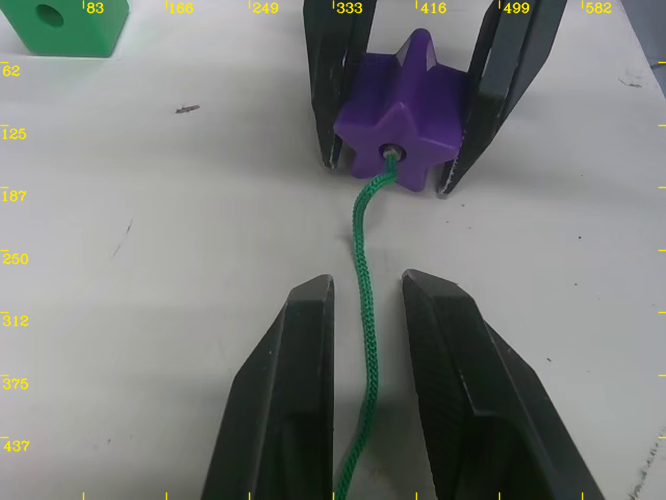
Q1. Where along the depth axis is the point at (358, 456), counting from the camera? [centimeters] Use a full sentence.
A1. The estimated depth of the point at (358, 456) from the camera is 8.4 centimetres.

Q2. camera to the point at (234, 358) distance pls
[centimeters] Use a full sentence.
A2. The point at (234, 358) is at a depth of 9.3 centimetres.

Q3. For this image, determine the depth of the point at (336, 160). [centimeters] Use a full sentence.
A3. Relative to the camera, the point at (336, 160) sits at a depth of 11.9 centimetres.

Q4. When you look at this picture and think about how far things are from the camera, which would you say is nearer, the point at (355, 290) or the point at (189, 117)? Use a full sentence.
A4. Comparing the point at (355, 290) with the point at (189, 117), the nearer to the camera is the point at (355, 290).

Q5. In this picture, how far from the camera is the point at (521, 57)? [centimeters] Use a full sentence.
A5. The camera sees the point at (521, 57) at a depth of 9.6 centimetres.

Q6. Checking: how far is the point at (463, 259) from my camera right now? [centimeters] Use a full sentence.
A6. Judging by eye, the point at (463, 259) is 10.8 centimetres from the camera.

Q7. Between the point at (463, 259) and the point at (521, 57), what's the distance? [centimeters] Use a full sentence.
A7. distance from the point at (463, 259) to the point at (521, 57) is roughly 5.1 centimetres

